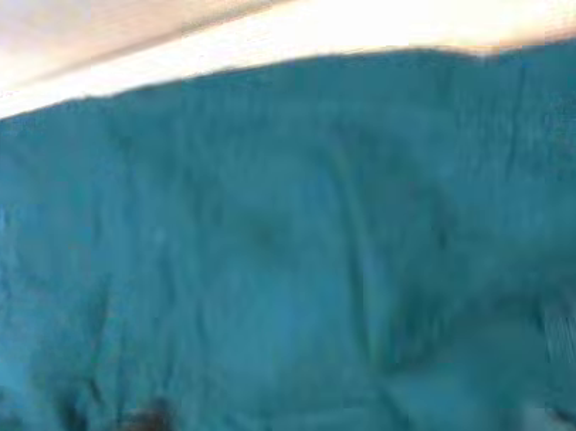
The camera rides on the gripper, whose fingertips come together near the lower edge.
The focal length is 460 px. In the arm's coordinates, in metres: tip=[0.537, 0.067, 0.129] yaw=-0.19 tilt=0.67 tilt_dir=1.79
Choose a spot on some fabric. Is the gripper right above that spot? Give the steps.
Fabric: at (304, 247)
Going straight down, the gripper lands at: (443, 375)
Offset right in the image ≈ -0.075 m
Offset up in the image ≈ 0.065 m
Image right, in the arm's axes = (cos(yaw), sin(yaw)) = (cos(-0.19), sin(-0.19)) = (0.982, -0.189)
Image up, in the arm's axes = (-sin(yaw), cos(yaw)) = (0.189, 0.982)
Move = offset right × image right + offset up × image up = -0.075 × (0.982, -0.189) + 0.065 × (0.189, 0.982) = (-0.061, 0.078) m
Goal = tip + move = (0.537, 0.067) + (-0.061, 0.078) = (0.476, 0.145) m
Distance to move = √((-0.061)² + 0.078²) = 0.099 m
Lined up (within 0.02 m)? 0.099 ≥ 0.02, so no
